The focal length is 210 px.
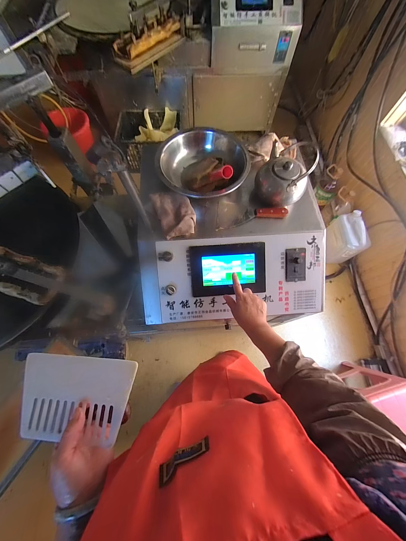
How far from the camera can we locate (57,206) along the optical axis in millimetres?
789

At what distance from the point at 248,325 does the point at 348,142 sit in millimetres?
1757

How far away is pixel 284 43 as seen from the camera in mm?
1362

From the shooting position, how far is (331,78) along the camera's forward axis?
1.704 meters

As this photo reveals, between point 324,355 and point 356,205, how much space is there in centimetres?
101.7

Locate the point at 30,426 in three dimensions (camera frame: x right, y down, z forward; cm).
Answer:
(-24.5, 22.2, 29.4)

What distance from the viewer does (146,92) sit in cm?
153.8

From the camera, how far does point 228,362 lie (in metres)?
0.572

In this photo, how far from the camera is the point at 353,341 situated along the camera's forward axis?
1.279 meters

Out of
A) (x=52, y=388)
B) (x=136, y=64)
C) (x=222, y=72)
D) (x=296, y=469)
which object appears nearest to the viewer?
(x=296, y=469)

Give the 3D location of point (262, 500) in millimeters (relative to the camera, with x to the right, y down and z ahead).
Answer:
(46, 180, 162)

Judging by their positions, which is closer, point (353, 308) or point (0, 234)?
point (0, 234)

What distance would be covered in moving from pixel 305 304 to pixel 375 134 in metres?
1.397

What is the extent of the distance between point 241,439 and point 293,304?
0.470 metres

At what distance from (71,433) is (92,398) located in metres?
0.042

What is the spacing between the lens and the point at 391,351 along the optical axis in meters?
1.215

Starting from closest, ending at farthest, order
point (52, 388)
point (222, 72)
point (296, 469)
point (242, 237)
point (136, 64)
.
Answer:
point (296, 469) → point (52, 388) → point (242, 237) → point (136, 64) → point (222, 72)

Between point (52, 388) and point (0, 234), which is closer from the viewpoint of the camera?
point (52, 388)

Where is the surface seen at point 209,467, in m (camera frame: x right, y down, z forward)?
(0.006, 0.184, 0.193)

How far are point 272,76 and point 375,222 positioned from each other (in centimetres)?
126.8

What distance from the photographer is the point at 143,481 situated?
0.686 feet

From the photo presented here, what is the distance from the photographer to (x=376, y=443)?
23.2 cm
